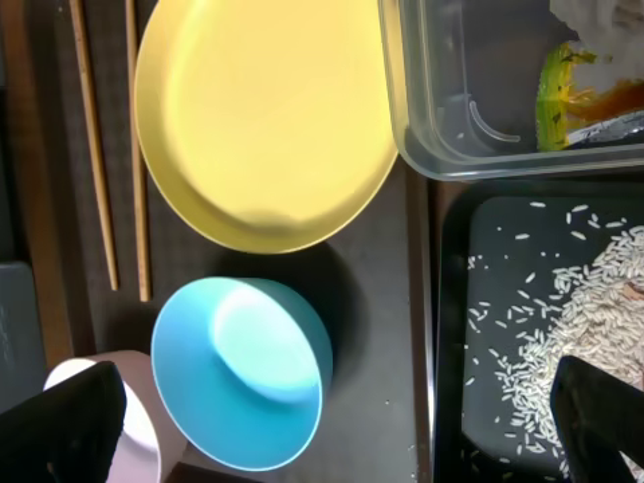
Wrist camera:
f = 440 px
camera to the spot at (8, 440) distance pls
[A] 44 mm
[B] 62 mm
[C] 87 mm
B
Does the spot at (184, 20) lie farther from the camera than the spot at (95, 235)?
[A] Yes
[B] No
B
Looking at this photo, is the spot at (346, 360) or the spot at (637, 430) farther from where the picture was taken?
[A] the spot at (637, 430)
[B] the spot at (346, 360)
B
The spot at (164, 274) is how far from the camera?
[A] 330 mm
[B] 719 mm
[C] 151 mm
A
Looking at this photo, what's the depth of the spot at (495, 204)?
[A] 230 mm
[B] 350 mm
A
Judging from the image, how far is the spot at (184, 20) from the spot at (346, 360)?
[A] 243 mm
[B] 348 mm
A
